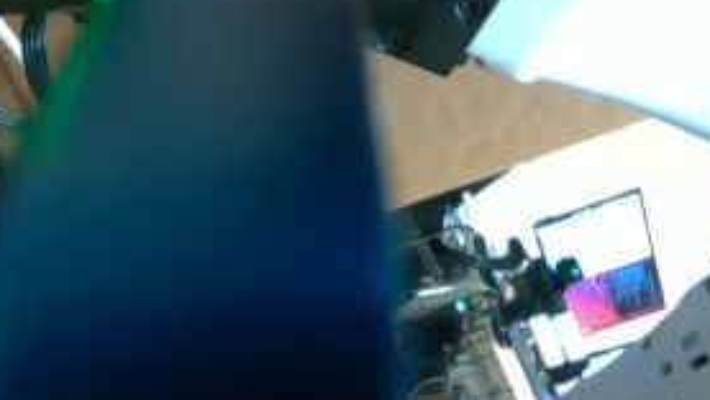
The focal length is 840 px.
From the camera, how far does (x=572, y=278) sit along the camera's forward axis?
243.7 centimetres

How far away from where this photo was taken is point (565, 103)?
0.927 m

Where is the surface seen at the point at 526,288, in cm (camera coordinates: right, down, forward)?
(50.1, 26.5, 247.8)

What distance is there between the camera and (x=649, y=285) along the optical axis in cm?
312.6

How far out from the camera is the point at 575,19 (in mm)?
181

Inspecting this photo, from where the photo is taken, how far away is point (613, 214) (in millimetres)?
3004

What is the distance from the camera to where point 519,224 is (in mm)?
2922

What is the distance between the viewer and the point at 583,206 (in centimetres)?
301.5

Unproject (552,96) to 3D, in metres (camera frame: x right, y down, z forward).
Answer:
(0.208, -0.108, 0.922)

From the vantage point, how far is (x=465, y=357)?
8.645 ft

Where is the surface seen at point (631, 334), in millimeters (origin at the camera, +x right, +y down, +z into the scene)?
(1054, 520, 3217)

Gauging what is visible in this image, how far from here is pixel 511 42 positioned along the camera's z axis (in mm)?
181
